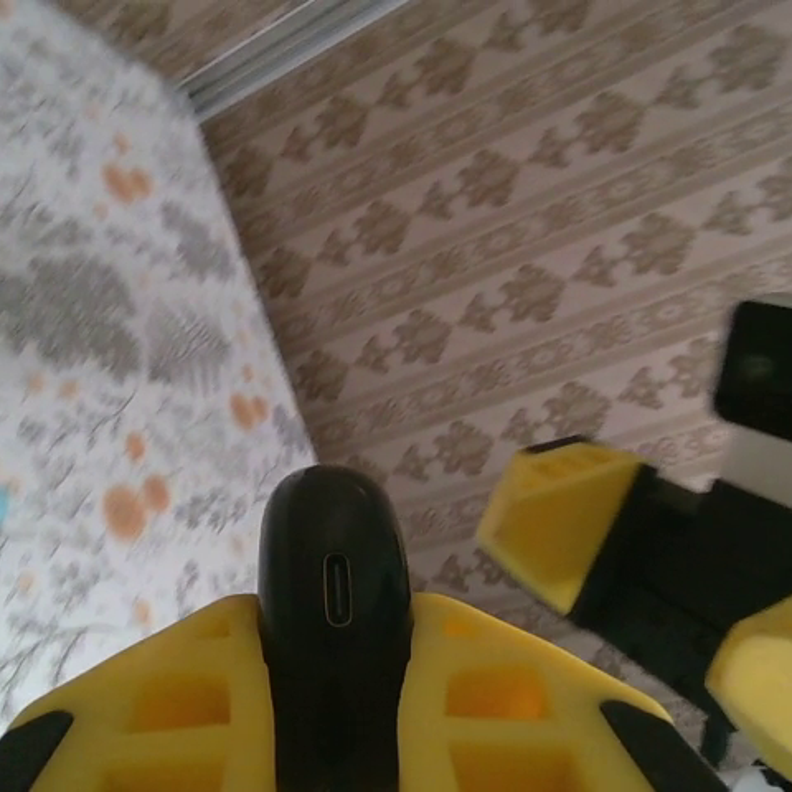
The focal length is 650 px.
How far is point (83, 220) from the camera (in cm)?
51.0
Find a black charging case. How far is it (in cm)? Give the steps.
Location: (337, 570)
Edges: (261, 632), (411, 626)
Apparent size = √((411 − 261)² + (632 − 626)²) = 150 px
Physical size ≈ 1.8 cm
Distance from the camera = focal length × physical size / apparent size = 650 × 1.8 / 150 = 7.8 cm
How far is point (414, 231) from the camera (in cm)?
76.5
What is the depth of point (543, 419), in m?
0.730
